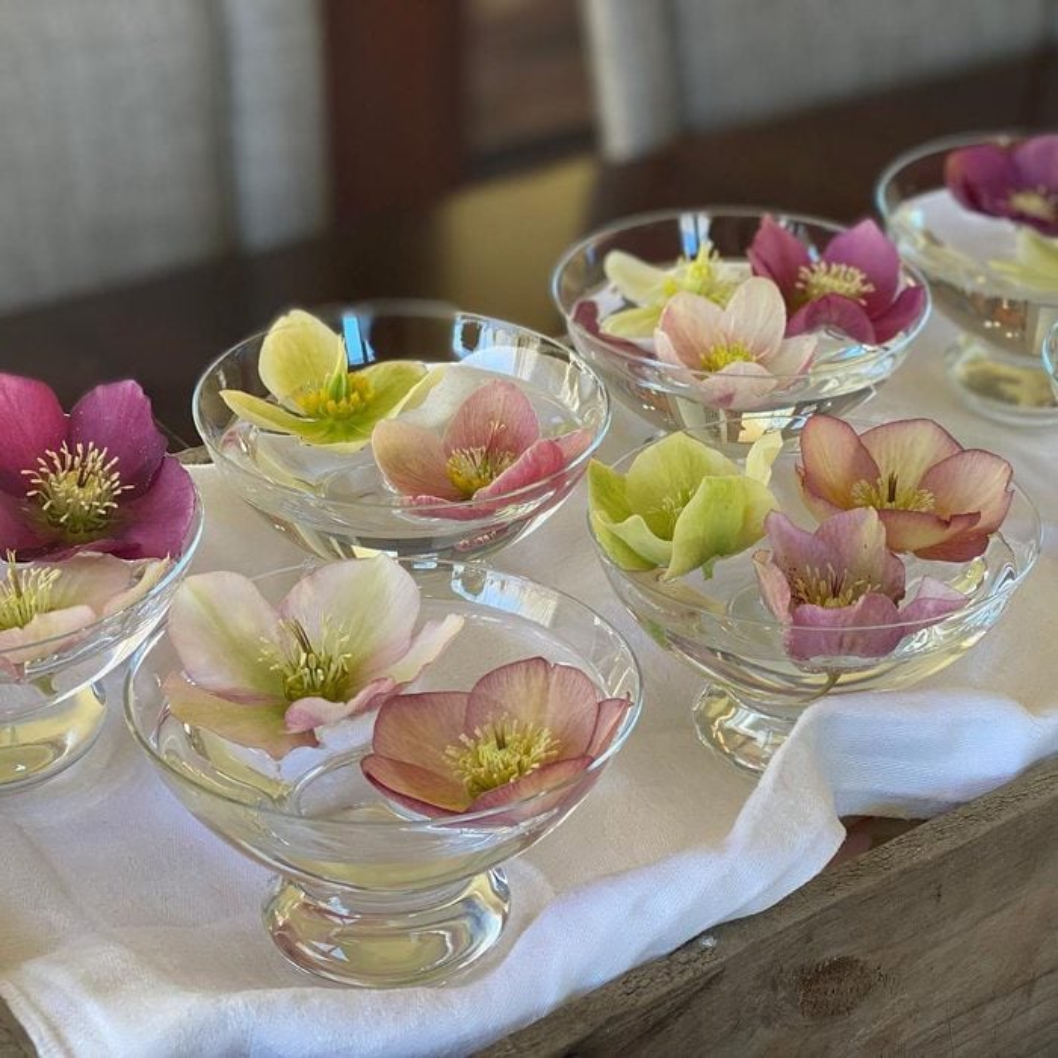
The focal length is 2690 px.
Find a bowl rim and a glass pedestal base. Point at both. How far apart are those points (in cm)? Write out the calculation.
Bowl rim: at (436, 819), depth ≈ 59.3 cm
Glass pedestal base: at (389, 931), depth ≈ 64.0 cm
Difference in the image plane ≈ 3.4 cm
Depth difference = 64.0 − 59.3 = 4.7 cm
Straight-line distance = √(difference in the image plane² + depth difference²) = √(3.4² + 4.7²) = 5.8 cm
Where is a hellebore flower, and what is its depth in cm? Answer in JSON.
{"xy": [298, 652], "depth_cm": 65.4}
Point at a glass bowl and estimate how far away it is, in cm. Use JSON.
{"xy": [361, 838], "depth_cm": 59.5}
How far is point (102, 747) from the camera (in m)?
0.695
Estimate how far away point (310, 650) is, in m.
0.653
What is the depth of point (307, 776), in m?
0.650
